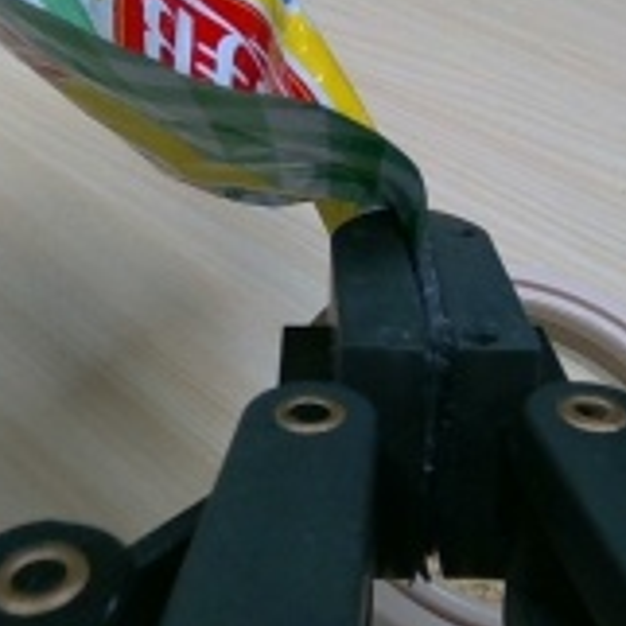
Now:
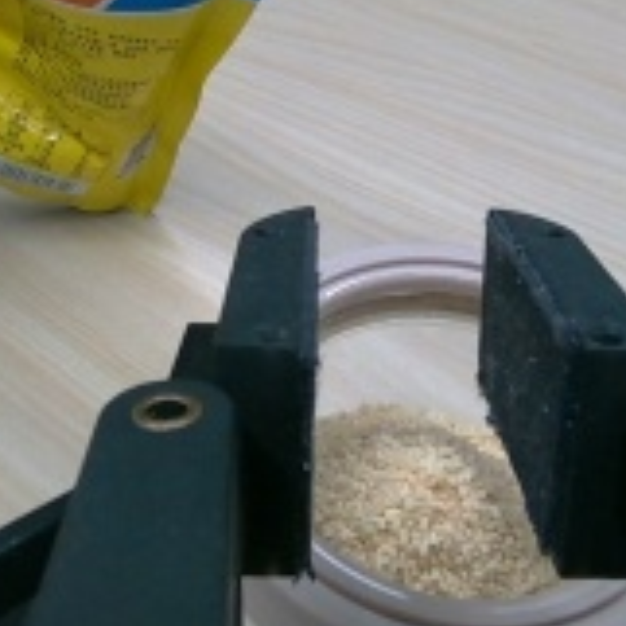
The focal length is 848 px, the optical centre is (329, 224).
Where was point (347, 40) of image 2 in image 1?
[377, 37]
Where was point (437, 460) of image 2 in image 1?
hidden
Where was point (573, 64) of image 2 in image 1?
[599, 72]
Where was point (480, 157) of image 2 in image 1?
[507, 162]
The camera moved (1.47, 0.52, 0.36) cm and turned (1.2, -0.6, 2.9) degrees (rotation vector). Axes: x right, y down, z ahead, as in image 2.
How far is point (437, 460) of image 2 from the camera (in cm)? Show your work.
Same point in image 1: hidden, so can't triangulate
Depth ≈ 16.3 cm
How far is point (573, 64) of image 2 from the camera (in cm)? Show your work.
Same point in image 1: (599, 72)
Lens distortion: small
With the camera's turn undone = (599, 72) rotated by (-1.2, 0.6, -2.9) degrees = (600, 76)
Shift in x = 600 - 573 = 27 px
Pixels from centre = 600 - 329 = 271 px
Depth = (focal length × move right - pixels from centre × move ahead) / shift = (848 × 1.47 - 271 × 0.36) / 27 = (1246.56 - 97.56) / 27 = 1149 / 27 = 42.6 cm
